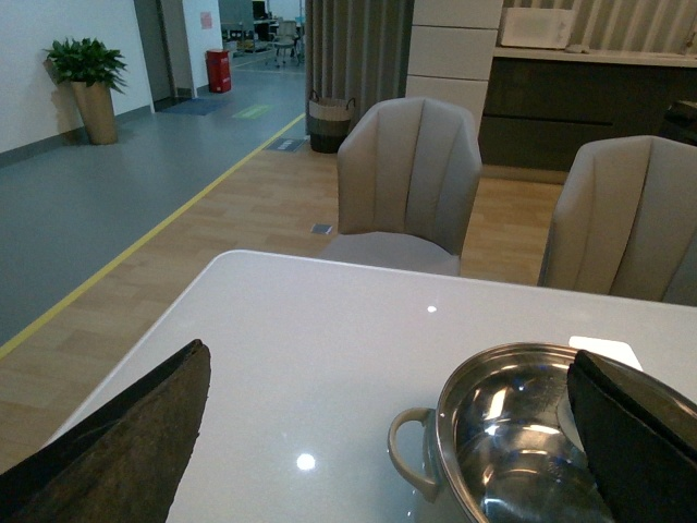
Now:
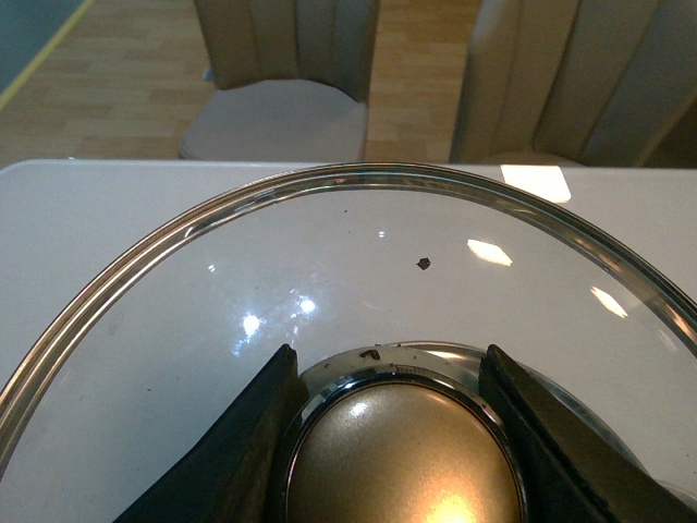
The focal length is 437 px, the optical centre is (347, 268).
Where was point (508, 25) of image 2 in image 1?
[584, 204]
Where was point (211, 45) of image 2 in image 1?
[342, 201]
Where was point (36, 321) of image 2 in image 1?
[247, 343]
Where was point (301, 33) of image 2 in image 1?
[411, 200]
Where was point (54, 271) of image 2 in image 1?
[258, 316]
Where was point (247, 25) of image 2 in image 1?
[371, 191]
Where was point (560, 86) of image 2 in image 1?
[630, 254]
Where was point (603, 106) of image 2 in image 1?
[671, 273]
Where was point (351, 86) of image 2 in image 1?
[447, 242]
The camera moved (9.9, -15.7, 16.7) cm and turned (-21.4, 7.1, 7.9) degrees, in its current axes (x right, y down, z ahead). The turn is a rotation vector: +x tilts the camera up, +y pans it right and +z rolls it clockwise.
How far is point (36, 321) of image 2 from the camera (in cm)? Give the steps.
Match in image 1: (247, 343)
Lens distortion: small
Corrected for the turn = (247, 343) rotated by (21.4, -7.1, -7.9) degrees = (188, 195)
Disparity in x = 188 - 36 = 152 px
Pixels from centre = 188 - 347 = -159 px
Depth = (focal length * move right - pixels from centre * move ahead) / disparity = (437 * 9.9 - (-159) * 16.7) / 152 = (4326.3 - (-2655.3)) / 152 = 6981.6 / 152 = 45.9 cm
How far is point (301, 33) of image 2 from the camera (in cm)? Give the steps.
Match in image 1: (411, 200)
Lens distortion: small
Corrected for the turn = (411, 200) rotated by (21.4, -7.1, -7.9) degrees = (338, 9)
Disparity in x = 338 - 301 = 37 px
Pixels from centre = 338 - 347 = -9 px
Depth = (focal length * move right - pixels from centre * move ahead) / disparity = (437 * 9.9 - (-9) * 16.7) / 37 = (4326.3 - (-150.3)) / 37 = 4476.6 / 37 = 121.0 cm
